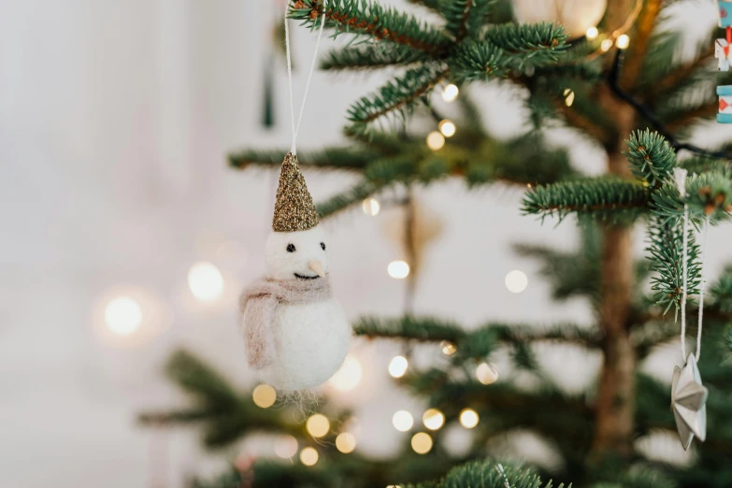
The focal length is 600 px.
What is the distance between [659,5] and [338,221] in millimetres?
362

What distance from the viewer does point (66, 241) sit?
1.30 metres

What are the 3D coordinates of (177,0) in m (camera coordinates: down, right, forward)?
(-0.58, -0.45, 1.44)

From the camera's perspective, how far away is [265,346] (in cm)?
40

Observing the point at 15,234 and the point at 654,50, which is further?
the point at 15,234

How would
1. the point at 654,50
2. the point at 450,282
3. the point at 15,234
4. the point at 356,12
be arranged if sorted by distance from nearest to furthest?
the point at 356,12
the point at 654,50
the point at 15,234
the point at 450,282

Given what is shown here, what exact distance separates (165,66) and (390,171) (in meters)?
1.05

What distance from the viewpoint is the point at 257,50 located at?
1463mm

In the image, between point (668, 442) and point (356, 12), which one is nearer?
point (356, 12)

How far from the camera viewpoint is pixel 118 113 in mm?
1359

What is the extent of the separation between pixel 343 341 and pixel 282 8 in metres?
0.66

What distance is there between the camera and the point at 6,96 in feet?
3.91

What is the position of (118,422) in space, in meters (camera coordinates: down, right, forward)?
(0.41, -0.57, 1.40)

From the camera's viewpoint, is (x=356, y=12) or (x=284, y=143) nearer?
(x=356, y=12)

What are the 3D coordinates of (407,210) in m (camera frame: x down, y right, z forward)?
(-0.05, 0.06, 0.94)

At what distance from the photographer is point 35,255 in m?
1.25

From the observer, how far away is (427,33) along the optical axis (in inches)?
17.6

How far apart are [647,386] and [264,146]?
40.3 inches

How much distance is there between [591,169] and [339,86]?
0.60 m

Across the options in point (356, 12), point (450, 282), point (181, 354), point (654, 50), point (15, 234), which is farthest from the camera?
point (450, 282)

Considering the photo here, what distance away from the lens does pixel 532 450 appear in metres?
1.40

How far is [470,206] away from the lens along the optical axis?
142cm

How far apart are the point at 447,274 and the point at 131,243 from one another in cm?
74
